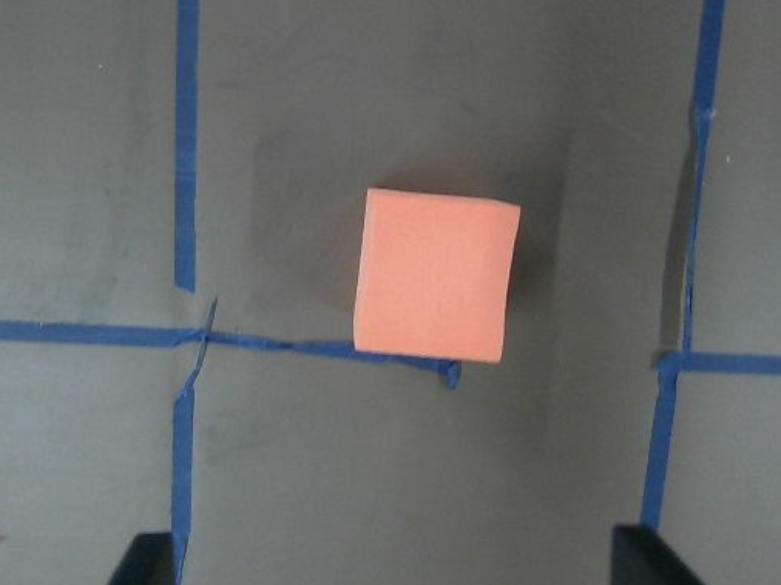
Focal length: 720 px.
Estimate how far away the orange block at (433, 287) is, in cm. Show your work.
Actual size ~ 6.4 cm
Endpoints: (426, 356), (444, 196)
Apparent size = sqrt((444 - 426)**2 + (356 - 196)**2) = 161 px
Distance = focal length * actual size / apparent size = 720 * 6.4 / 161 = 28.6 cm
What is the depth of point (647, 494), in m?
0.36
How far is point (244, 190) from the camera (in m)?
0.34
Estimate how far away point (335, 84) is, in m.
0.33
